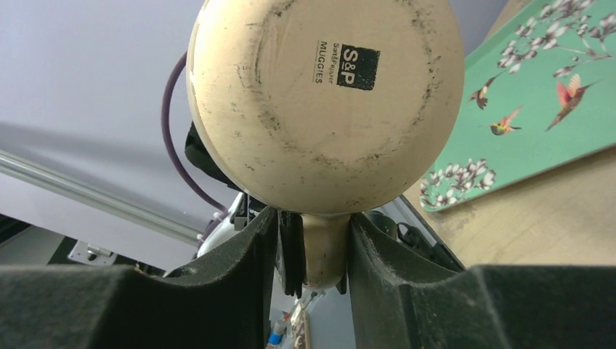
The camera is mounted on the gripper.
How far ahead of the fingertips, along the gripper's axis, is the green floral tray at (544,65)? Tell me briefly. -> 0.300 metres ahead.
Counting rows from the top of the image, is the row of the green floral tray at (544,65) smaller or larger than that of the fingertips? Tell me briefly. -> The row number is smaller for the green floral tray at (544,65).
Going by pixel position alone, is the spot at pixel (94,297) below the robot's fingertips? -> Yes.
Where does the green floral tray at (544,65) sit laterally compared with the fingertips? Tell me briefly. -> Should be 0.311 metres to the right.
